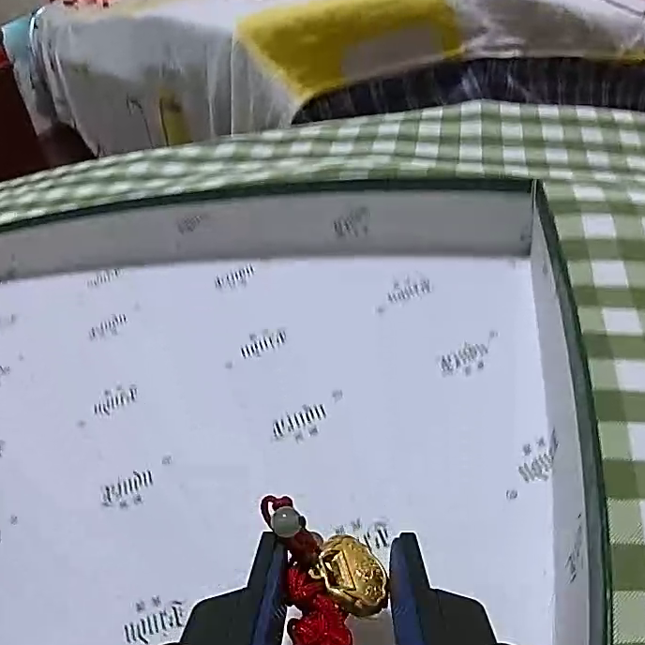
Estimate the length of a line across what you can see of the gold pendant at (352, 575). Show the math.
Actual size ≈ 1.3 cm
Edge pixels: (331, 595), (374, 555)
Size in pixels = sqrt((374 - 331)^2 + (595 - 555)^2) = 59 px
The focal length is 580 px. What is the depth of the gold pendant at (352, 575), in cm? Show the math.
Depth = focal length * actual size / size in pixels = 580 * 1.3 / 59 = 12.8 cm
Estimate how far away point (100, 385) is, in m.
0.209
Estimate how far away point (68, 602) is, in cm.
14.9
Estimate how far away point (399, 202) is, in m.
0.223
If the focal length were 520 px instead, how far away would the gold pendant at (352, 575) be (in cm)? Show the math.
Depth = focal length * actual size / size in pixels = 520 * 1.3 / 59 = 11.5 cm
